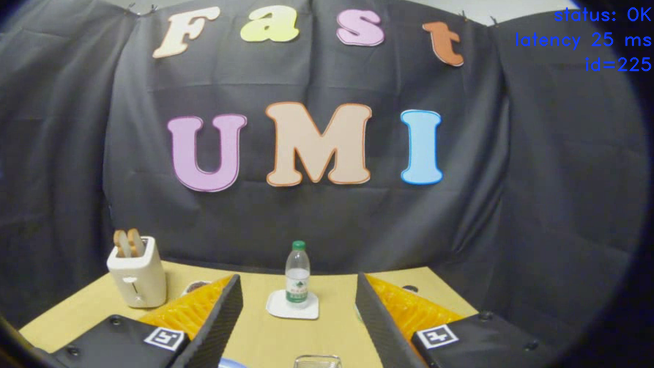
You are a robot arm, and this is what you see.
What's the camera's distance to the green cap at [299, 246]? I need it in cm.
55.6
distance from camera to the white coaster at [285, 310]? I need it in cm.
55.0
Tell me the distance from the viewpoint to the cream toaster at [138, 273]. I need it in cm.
40.1
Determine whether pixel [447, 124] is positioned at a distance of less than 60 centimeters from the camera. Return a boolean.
False
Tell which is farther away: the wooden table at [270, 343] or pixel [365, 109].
pixel [365, 109]
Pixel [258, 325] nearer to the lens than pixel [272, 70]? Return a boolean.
True
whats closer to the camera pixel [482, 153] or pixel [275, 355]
pixel [275, 355]
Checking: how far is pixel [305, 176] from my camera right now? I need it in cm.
82.8
